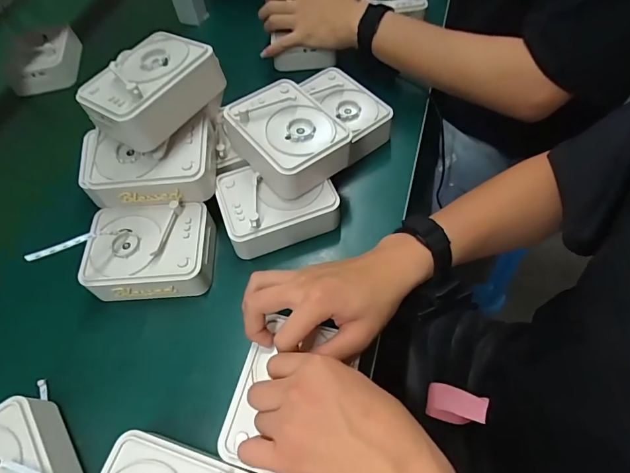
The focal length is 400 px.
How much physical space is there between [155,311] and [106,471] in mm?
158

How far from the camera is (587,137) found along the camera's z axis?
38.7 centimetres

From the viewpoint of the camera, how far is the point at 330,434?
25.2cm

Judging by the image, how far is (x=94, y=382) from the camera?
40.2 centimetres

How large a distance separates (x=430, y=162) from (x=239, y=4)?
428mm

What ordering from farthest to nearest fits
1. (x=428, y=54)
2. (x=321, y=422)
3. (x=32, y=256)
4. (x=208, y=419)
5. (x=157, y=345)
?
(x=428, y=54)
(x=157, y=345)
(x=208, y=419)
(x=32, y=256)
(x=321, y=422)

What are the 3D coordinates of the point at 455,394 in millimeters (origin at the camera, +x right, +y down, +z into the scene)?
(159, 179, 459)

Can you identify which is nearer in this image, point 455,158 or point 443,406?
point 443,406

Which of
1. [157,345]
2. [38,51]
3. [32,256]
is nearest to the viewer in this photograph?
[32,256]

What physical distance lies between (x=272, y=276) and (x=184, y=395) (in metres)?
0.154

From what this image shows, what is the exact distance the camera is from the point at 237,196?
448 millimetres

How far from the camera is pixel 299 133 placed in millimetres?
431

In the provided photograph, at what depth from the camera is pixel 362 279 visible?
1.122 feet

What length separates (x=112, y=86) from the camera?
40.0 centimetres

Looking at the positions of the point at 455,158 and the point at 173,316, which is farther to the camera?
the point at 455,158

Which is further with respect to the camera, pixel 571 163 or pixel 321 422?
pixel 571 163

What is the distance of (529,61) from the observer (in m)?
0.443

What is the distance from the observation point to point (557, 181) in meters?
0.391

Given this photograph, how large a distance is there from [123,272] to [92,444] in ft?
0.519

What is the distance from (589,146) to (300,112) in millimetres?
283

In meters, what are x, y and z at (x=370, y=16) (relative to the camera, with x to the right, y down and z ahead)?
(0.072, -0.286, 0.526)

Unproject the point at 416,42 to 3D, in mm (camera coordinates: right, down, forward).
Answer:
(122, -233, 486)

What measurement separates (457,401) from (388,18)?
1.540 ft
